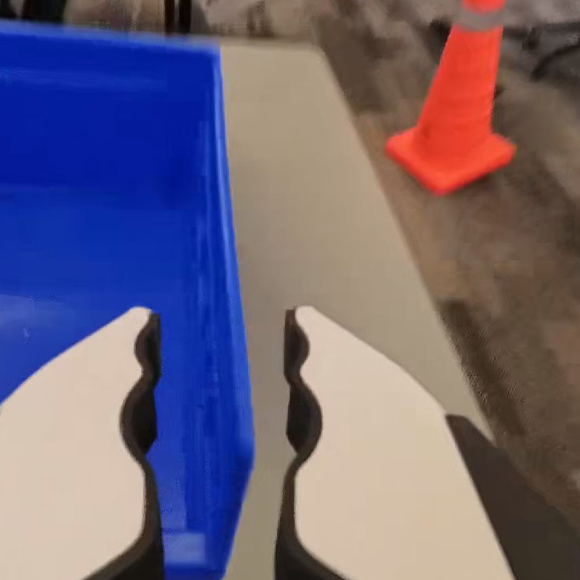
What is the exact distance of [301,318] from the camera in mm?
121

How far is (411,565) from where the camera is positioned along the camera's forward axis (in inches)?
2.66

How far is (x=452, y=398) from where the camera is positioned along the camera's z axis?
315 millimetres

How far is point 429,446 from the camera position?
0.288ft

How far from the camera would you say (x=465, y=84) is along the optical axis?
69.30 inches

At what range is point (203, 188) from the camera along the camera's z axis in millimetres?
329

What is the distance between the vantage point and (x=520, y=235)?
5.876ft

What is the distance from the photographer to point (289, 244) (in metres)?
0.393
